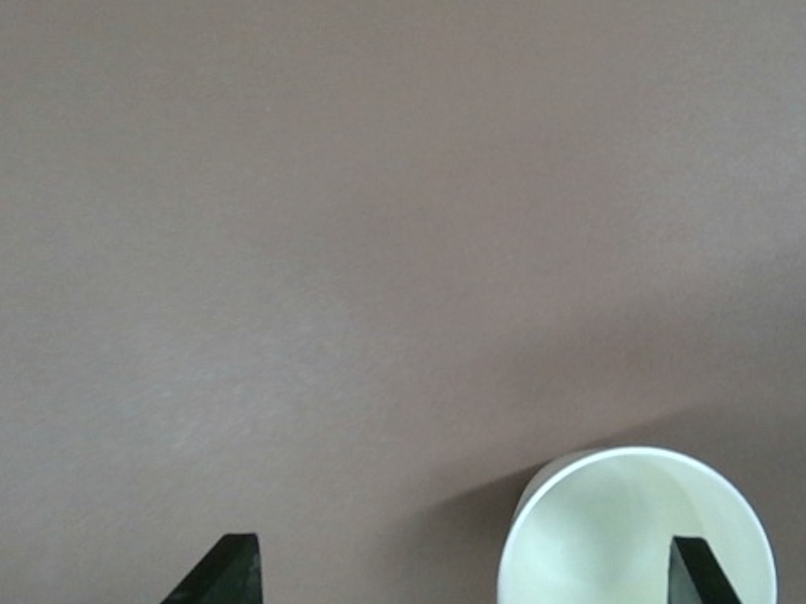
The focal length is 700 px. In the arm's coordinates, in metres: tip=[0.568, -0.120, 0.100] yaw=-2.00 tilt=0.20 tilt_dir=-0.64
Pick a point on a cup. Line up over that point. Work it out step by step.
Cup: pixel (583, 570)
Spot straight below the gripper: (470, 502)
Error right in the image ~ 0.042 m
Error up in the image ~ -0.025 m
Image right, in the arm's axes = (cos(yaw), sin(yaw)) = (cos(-2.00), sin(-2.00)) = (-0.416, -0.909)
Image up, in the arm's axes = (-sin(yaw), cos(yaw)) = (0.909, -0.416)
Move = error right * image right + error up * image up = 0.042 * (-0.416, -0.909) + (-0.025) * (0.909, -0.416) = (-0.040, -0.028) m
New position = tip + move = (0.568, -0.120) + (-0.040, -0.028) = (0.528, -0.148) m
Length of the move = sqrt((-0.040)**2 + (-0.028)**2) = 0.049 m
Lined up to begin with (within 0.02 m)? 0.049 >= 0.02, so no
